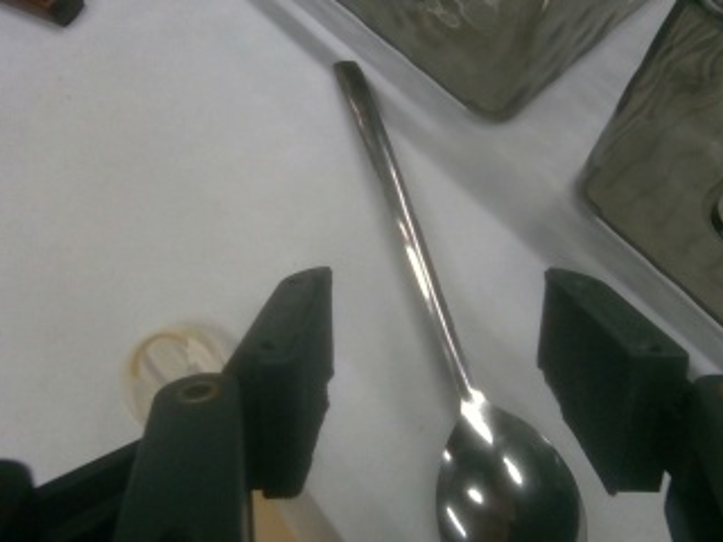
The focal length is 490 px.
<question>i need the depth for the spot at (163, 118)
A rough figure will do.</question>
<answer>182 mm</answer>
<question>What's the difference between how far the spot at (64, 165) is and how far the spot at (507, 89) is from the camera? A rough figure will do.</question>
<answer>24 mm</answer>
<question>Distance from camera: which is greater, the spot at (371, 269) or the spot at (335, 80)?</question>
<answer>the spot at (335, 80)</answer>
<question>Given 140 mm, is the spot at (238, 398) nearer the camera than that?</question>
<answer>yes</answer>
<question>Is the separation between the spot at (504, 95) and the camera under 80 mm?</question>
<answer>no</answer>
<question>The spot at (163, 118) is how far from the spot at (504, 95)? A rough figure will do.</question>
<answer>121 mm</answer>
